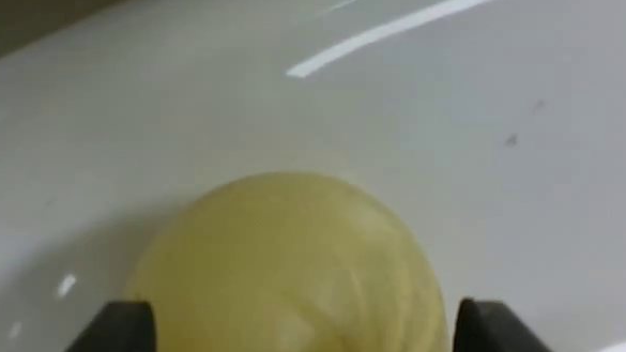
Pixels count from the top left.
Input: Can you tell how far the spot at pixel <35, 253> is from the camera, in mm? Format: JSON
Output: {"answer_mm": 149}
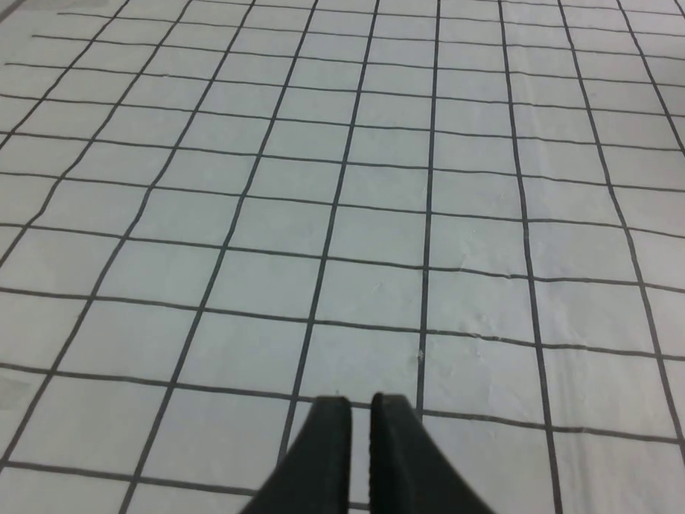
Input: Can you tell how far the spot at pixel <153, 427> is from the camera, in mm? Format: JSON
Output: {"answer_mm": 252}
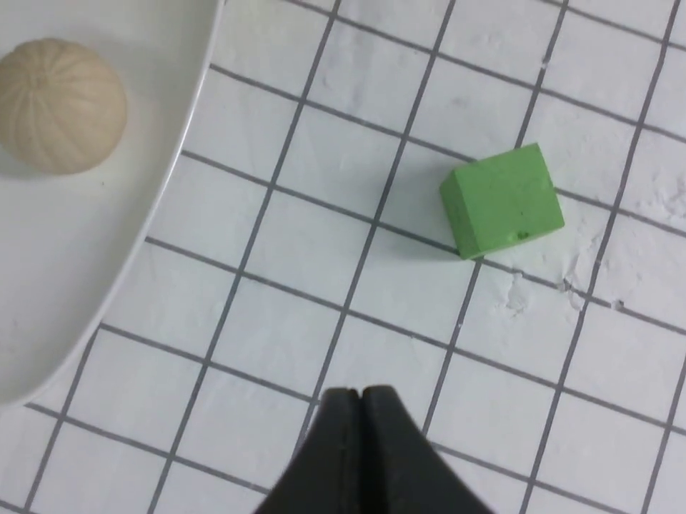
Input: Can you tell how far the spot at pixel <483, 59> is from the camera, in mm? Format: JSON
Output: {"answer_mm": 303}
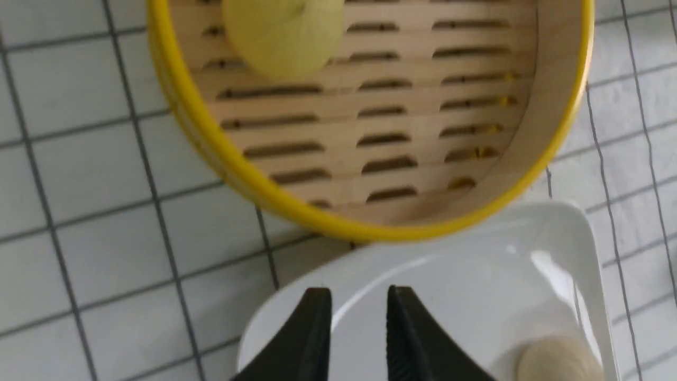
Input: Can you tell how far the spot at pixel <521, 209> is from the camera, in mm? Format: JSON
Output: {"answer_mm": 304}
